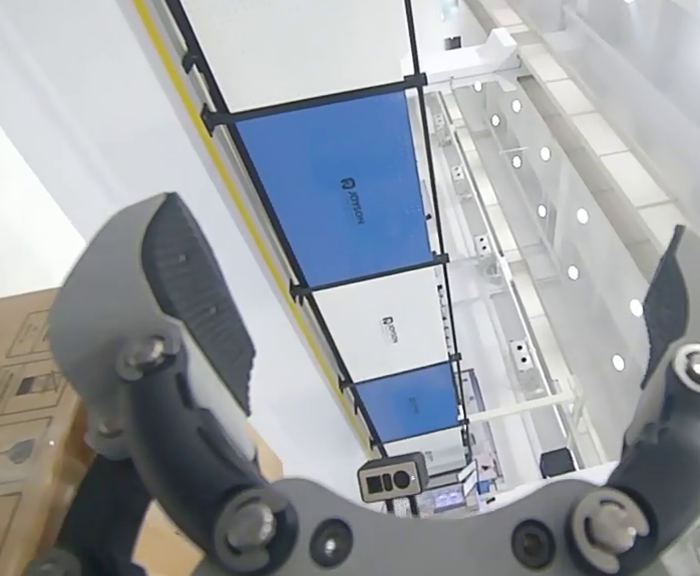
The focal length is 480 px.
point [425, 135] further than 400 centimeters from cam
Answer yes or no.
no

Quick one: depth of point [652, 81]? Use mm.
It's 5142 millimeters away.

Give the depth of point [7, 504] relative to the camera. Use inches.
It's roughly 9.8 inches from the lens.

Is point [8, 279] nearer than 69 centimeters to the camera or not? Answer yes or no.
yes

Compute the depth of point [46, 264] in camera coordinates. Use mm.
Its depth is about 497 millimeters.

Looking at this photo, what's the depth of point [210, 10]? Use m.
Looks like 2.159 meters.

